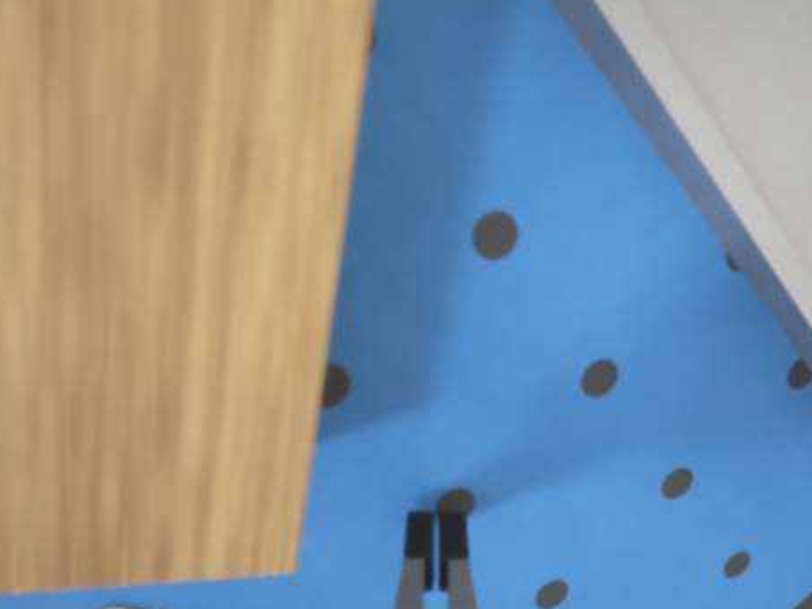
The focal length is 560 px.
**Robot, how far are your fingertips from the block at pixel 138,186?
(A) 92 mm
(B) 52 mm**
A

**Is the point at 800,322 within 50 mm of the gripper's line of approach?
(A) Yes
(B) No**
B

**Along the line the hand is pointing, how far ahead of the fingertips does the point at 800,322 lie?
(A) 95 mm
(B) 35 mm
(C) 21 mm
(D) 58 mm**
C

